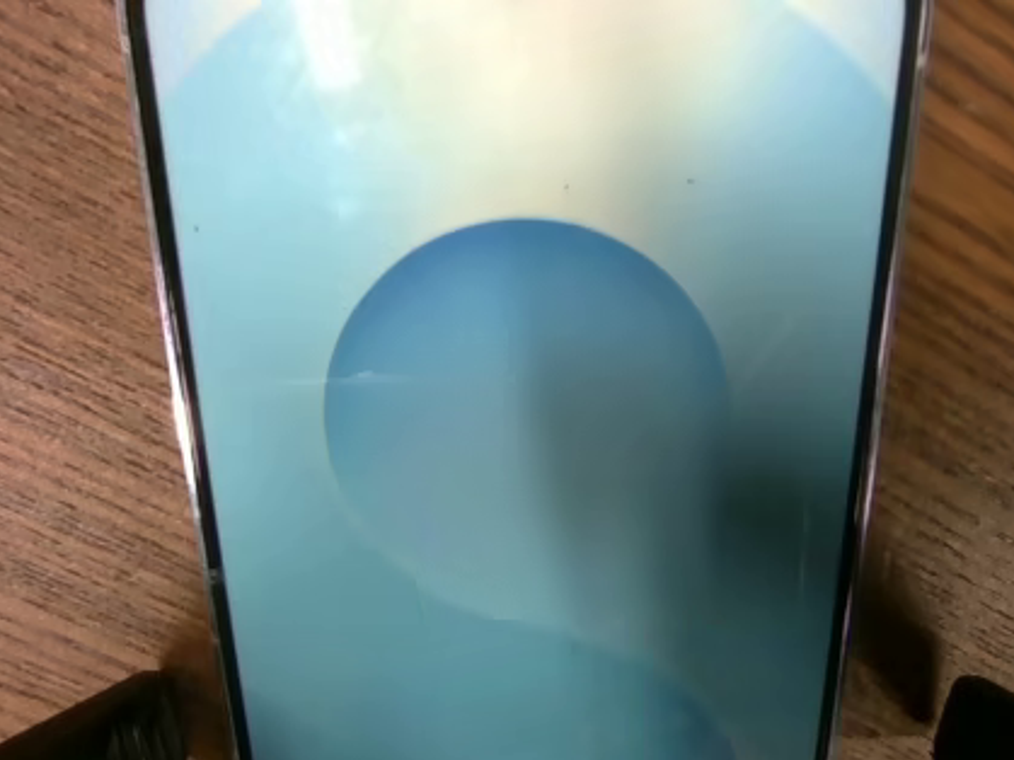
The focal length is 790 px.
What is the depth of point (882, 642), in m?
0.097
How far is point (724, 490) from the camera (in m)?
0.088
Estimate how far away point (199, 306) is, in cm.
8.2
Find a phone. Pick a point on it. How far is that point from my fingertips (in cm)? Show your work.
Where the fingertips would meet: at (564, 715), depth ~ 9.5 cm
Phone: at (526, 209), depth ~ 7.9 cm
Ahead = object depth - fingertip depth = 7.9 - 9.5 = -1.6 cm
Right of the fingertips ~ -0.4 cm
Down from the fingertips ~ -5.7 cm
Distance = sqrt(ahead**2 + right**2 + down**2) = sqrt((-1.6)**2 + (-0.4)**2 + (-5.7)**2) = 5.9 cm
